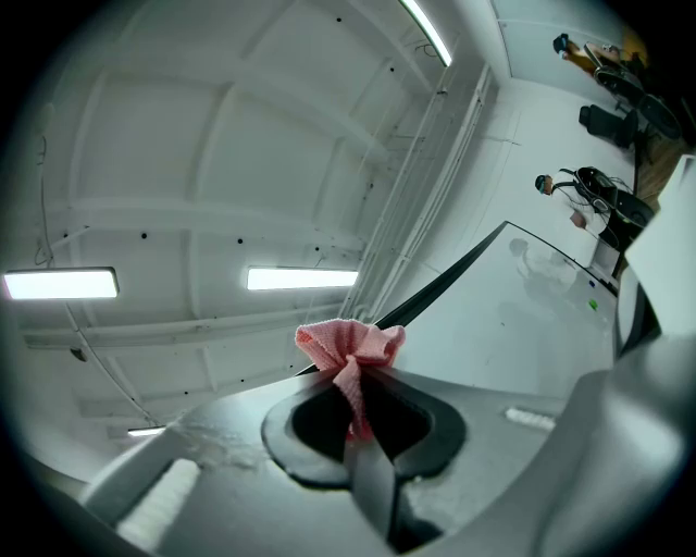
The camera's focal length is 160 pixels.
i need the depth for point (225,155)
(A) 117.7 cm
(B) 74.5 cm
A
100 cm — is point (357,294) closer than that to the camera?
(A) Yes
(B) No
B
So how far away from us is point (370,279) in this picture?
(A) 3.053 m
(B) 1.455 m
A
